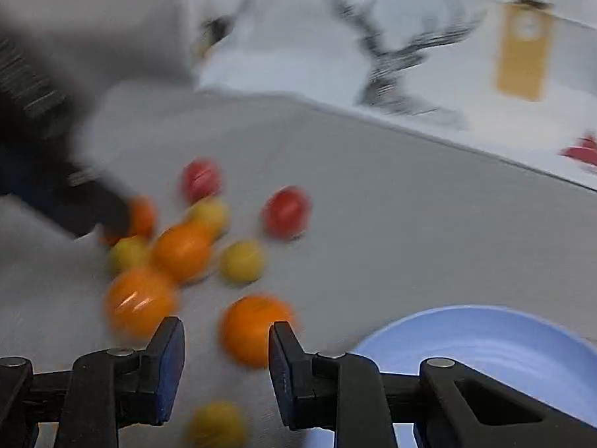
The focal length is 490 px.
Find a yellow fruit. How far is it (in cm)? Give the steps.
Pixel: (245, 256)
Opposite edges: (220, 261), (265, 261)
Span in the image = 265 - 220 = 45 px
Real span ≈ 2.6 cm
Depth = focal length * real span / span in the image = 490 * 2.6 / 45 = 28.3 cm
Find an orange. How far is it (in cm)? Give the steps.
Pixel: (249, 319)
Opposite edges: (234, 357), (273, 297)
Span in the image = sqrt((273 - 234)^2 + (357 - 297)^2) = 72 px
Real span ≈ 3.7 cm
Depth = focal length * real span / span in the image = 490 * 3.7 / 72 = 25.2 cm
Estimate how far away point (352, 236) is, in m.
0.333
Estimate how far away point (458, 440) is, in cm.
6.3
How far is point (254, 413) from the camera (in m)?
0.223
